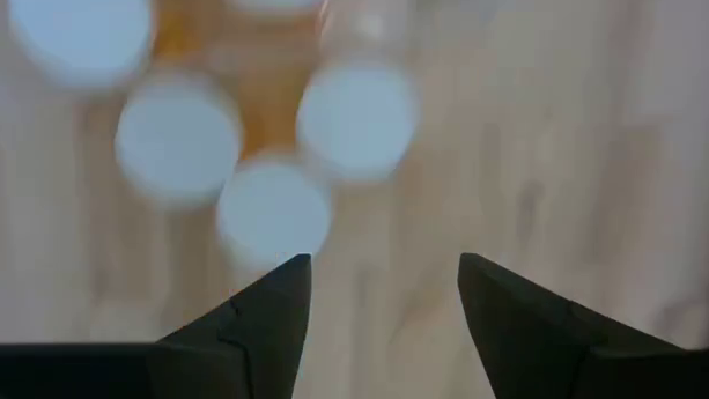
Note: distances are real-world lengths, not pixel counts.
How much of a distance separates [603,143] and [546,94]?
48 millimetres

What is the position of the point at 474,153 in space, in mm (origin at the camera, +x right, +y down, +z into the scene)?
(70, -27, 219)

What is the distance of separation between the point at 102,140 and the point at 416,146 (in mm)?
172

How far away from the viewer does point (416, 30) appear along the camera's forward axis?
20.3 centimetres

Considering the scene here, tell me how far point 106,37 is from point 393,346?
21.6 centimetres

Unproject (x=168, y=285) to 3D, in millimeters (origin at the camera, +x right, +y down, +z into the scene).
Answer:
(-109, 50, 216)

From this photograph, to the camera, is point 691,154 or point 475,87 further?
point 691,154

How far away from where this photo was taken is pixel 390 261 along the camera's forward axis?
0.744 feet

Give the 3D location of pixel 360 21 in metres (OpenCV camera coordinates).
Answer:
(0.003, -0.094, 0.199)

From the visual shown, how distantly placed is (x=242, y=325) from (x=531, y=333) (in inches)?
2.08

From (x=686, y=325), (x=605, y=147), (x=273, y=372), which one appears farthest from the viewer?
(x=686, y=325)

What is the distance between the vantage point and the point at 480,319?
0.09m

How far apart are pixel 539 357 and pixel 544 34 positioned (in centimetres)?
20.0

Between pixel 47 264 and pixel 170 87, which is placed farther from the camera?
pixel 47 264

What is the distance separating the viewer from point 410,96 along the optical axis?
0.473 ft

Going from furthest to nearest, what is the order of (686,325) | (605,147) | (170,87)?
(686,325) → (605,147) → (170,87)

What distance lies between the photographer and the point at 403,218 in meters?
0.22

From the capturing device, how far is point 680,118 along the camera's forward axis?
227 millimetres

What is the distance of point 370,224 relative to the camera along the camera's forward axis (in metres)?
0.22

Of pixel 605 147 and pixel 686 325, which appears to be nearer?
pixel 605 147

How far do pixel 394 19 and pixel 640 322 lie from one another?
0.831 ft

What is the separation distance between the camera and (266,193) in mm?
148

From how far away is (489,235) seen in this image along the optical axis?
9.04 inches
